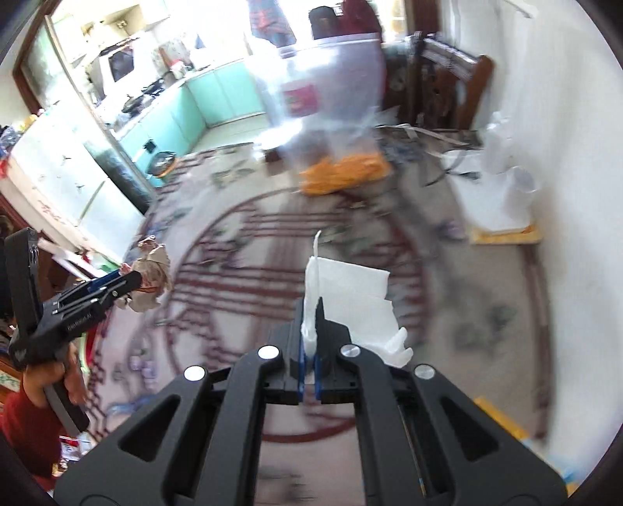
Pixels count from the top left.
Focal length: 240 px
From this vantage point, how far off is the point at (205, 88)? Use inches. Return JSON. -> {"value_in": 82.5}
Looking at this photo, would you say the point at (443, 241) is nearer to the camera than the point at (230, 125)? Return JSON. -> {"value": true}
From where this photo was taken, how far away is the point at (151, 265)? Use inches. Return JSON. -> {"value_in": 8.3}
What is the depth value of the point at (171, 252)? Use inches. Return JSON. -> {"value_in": 17.5}
